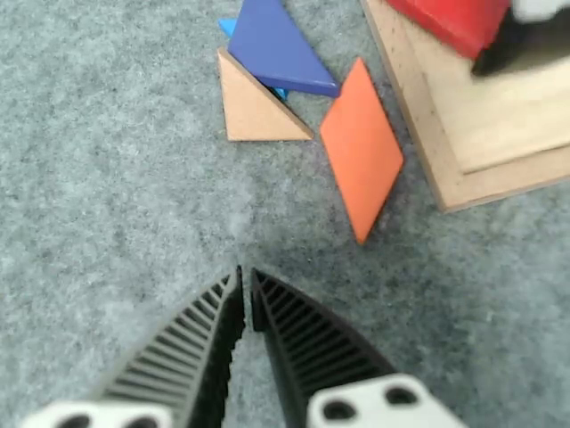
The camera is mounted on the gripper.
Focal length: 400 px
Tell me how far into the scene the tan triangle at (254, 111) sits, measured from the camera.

14.7 cm

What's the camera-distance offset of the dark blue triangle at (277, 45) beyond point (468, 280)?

2.4 cm

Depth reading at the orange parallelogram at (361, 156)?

14.1 cm

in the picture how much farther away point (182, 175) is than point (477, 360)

2.8 cm

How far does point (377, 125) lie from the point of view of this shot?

14.1 cm

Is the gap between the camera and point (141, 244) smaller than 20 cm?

yes

